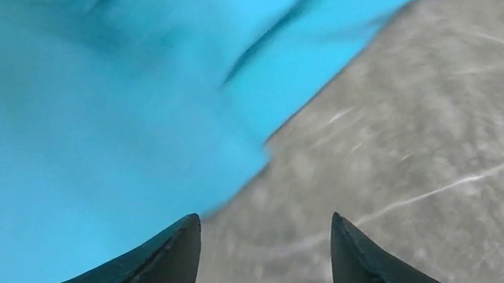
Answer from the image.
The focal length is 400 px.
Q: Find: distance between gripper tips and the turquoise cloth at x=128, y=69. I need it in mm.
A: 126 millimetres
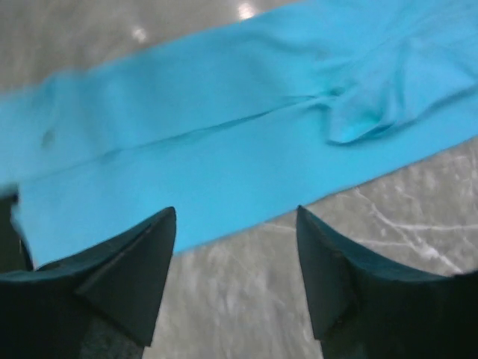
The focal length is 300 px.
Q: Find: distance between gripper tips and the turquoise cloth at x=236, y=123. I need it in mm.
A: 182 millimetres
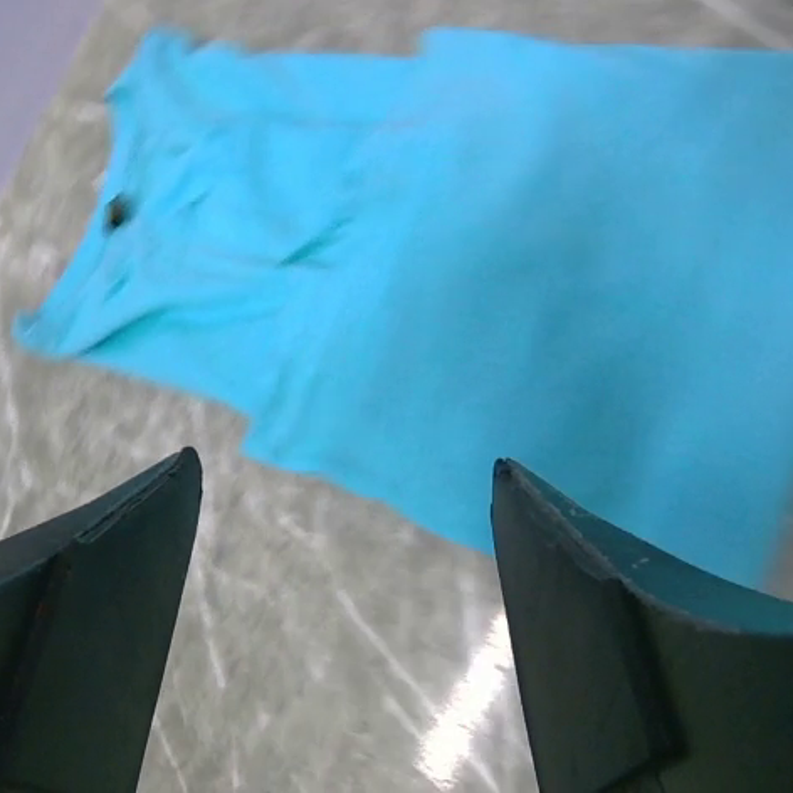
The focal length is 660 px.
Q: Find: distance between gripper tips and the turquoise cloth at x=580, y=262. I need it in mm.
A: 174 millimetres
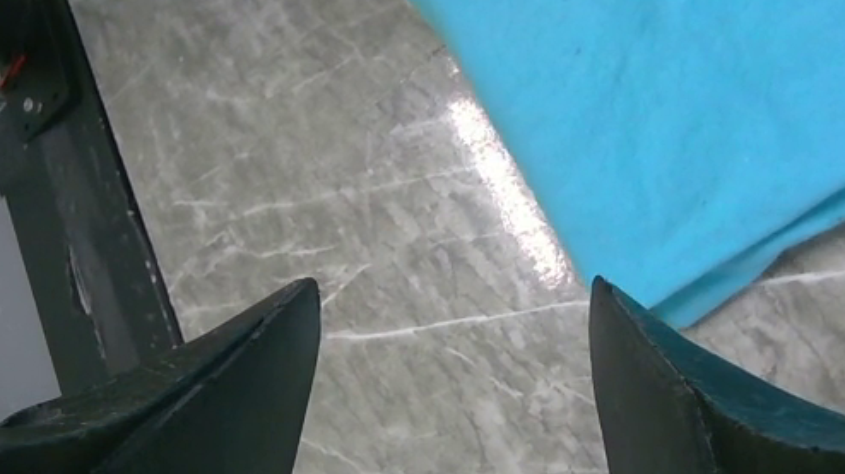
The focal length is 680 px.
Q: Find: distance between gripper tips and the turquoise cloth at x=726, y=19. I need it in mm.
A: 198 millimetres
